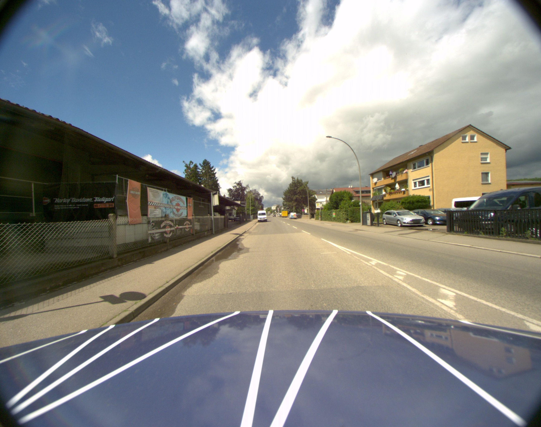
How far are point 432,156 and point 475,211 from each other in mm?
18811

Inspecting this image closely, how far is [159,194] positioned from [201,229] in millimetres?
6124

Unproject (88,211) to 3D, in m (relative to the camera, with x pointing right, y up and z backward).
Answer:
(-6.45, 0.15, -6.70)

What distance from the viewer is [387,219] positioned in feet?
62.2

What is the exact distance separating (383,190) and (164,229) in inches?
1553

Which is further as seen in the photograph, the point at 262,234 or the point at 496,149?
the point at 496,149

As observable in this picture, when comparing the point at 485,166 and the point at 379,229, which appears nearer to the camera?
the point at 379,229

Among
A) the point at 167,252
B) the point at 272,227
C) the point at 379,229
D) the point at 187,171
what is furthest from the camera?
the point at 187,171

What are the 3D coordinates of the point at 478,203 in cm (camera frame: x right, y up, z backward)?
(1254, 75, -1150)

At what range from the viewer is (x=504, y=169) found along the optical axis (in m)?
25.3

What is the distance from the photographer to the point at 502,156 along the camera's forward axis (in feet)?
82.9

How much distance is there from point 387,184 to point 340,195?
45.3 feet

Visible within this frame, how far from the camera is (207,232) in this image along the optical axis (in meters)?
16.2

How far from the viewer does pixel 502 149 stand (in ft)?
82.9

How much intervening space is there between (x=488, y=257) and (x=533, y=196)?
709 centimetres

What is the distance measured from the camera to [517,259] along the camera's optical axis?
6.29 meters

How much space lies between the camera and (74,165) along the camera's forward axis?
9.58 m

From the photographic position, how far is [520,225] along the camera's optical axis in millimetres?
8024

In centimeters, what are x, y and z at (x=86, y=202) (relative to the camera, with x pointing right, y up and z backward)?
(-657, 45, -673)

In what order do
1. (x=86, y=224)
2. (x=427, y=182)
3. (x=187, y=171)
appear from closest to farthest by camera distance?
(x=86, y=224) < (x=427, y=182) < (x=187, y=171)

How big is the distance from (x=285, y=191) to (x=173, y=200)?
4920 centimetres

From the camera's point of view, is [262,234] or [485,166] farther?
[485,166]

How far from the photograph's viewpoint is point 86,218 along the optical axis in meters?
6.71
